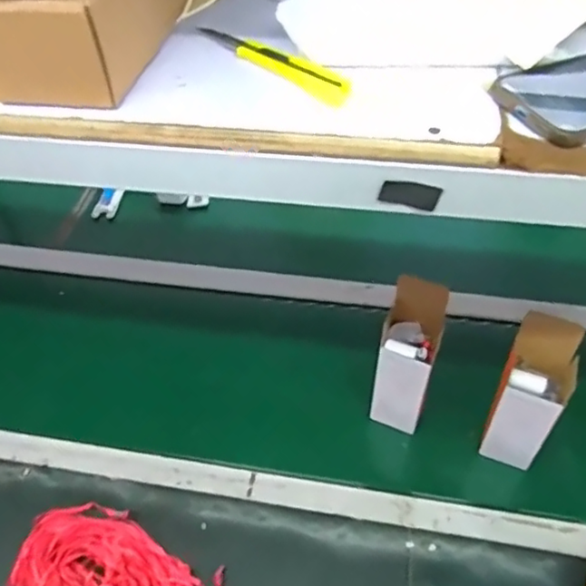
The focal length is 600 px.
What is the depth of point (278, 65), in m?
0.42
